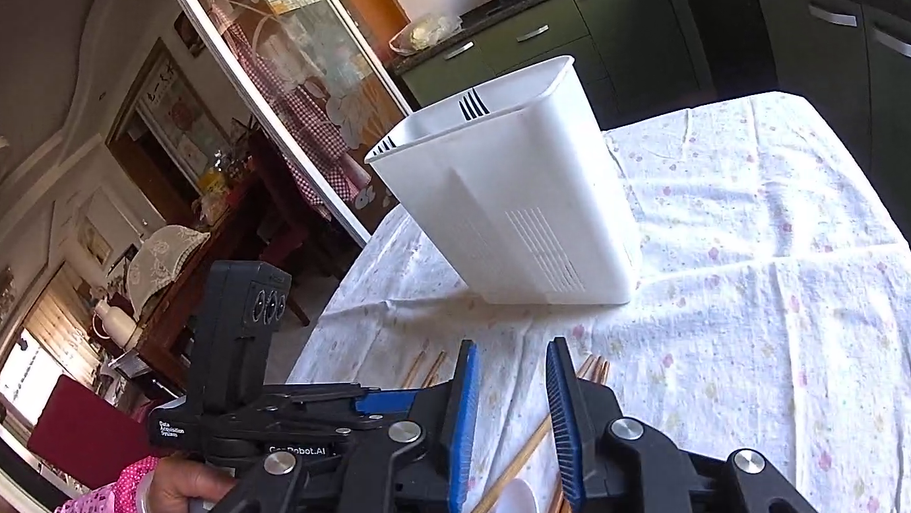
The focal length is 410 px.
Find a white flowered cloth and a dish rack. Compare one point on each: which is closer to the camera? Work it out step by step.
White flowered cloth: at (781, 328), depth: about 19.5 cm
Dish rack: at (506, 173), depth: about 21.6 cm
Depths: 19.5 < 21.6
Answer: white flowered cloth
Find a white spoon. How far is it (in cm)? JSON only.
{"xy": [517, 507], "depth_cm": 20.1}
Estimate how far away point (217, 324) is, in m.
0.162
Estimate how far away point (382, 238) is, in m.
0.556
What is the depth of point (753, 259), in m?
0.238
